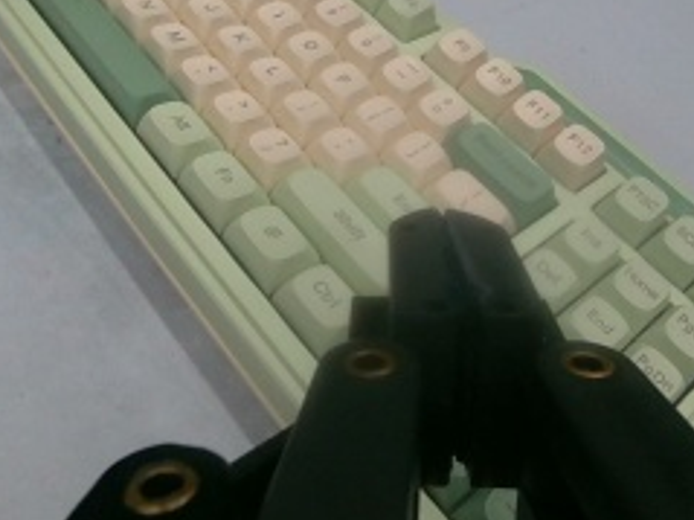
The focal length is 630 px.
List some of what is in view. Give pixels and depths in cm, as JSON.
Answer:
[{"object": "green enter key", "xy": [500, 167], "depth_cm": 19.3}]

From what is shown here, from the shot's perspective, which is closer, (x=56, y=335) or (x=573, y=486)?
(x=573, y=486)

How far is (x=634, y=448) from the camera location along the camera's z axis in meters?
0.059

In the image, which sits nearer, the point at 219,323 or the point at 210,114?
the point at 219,323

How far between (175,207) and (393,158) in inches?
2.60

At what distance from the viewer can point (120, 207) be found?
19.4 centimetres

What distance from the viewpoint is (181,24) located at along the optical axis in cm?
22.1

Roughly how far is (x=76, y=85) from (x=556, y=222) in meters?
0.154

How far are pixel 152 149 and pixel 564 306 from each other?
0.418ft

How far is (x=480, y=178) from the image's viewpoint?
19.4 cm

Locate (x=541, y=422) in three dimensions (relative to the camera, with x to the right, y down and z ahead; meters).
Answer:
(0.023, 0.019, 0.072)

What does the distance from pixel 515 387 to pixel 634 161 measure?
164mm

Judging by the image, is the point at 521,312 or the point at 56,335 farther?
the point at 56,335

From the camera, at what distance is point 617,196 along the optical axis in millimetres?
192

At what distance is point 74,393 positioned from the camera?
16.5 cm

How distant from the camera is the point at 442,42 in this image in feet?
0.731

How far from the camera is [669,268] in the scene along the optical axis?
7.27 inches

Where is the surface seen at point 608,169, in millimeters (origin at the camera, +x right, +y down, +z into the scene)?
(89, -31, 208)
